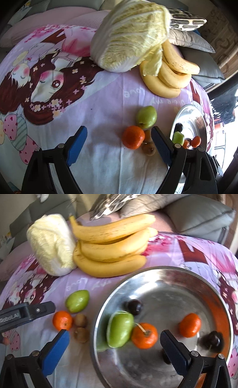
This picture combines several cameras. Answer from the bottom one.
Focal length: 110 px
The steel plate near x=168, y=277 closer than the point at x=190, y=265? Yes or no?
=> yes
Distance of the green fruit near x=120, y=329 relative to the steel plate near x=168, y=277?
=> 13 centimeters
Can you tell if the point at x=29, y=263 is closer to the camera than the green fruit near x=120, y=329? Yes or no?
=> no
Which sits further from the lens, the point at x=84, y=384 or the point at x=137, y=224?
=> the point at x=137, y=224
Is distance camera to the point at x=59, y=240 smaller than 9 centimeters? Yes or no?
=> no
Tell me the distance from the viewpoint to the point at x=140, y=208.
=> 37 centimeters
What's the straight distance from the point at x=58, y=335 over to the point at x=59, y=240?
=> 18 centimeters
